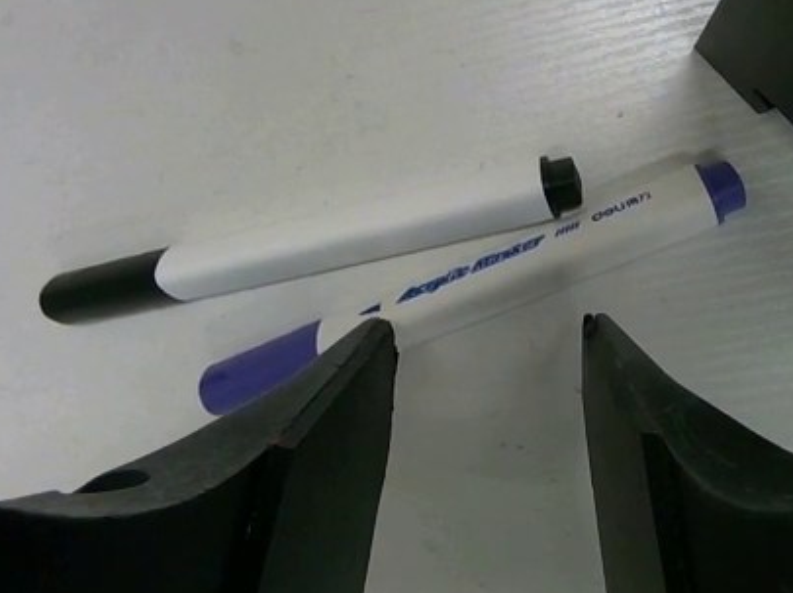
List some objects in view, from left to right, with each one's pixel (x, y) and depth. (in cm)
- black whiteboard marker: [512, 196]; 15.3 cm
- blue whiteboard marker: [531, 265]; 16.0 cm

